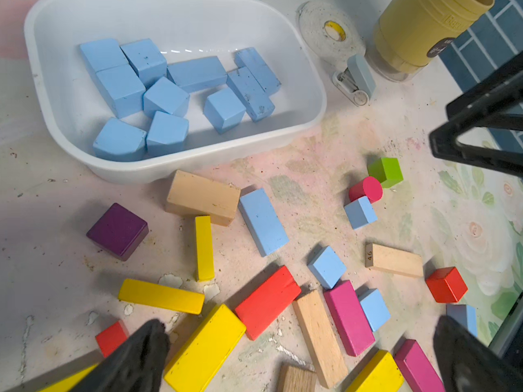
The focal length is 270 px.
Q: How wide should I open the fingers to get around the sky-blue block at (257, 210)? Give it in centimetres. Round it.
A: 3 cm
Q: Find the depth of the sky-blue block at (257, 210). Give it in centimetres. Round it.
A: 28 cm
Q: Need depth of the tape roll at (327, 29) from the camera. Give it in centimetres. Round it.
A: 45 cm
